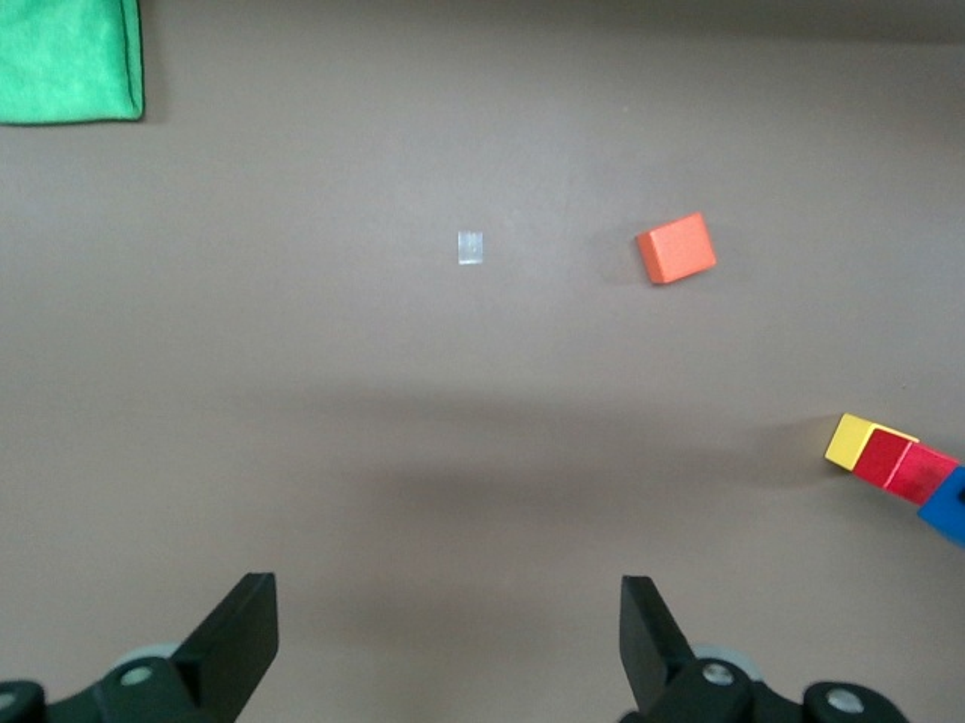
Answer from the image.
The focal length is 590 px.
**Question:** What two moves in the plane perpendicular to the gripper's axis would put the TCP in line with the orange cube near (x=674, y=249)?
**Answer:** 177 millimetres right; 137 millimetres up

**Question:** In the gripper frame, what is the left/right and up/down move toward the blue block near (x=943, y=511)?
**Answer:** 348 millimetres right; 67 millimetres down

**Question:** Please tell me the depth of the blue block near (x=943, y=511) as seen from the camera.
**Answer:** 430 millimetres

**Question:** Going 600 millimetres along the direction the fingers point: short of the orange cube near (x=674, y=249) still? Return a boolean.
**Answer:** false

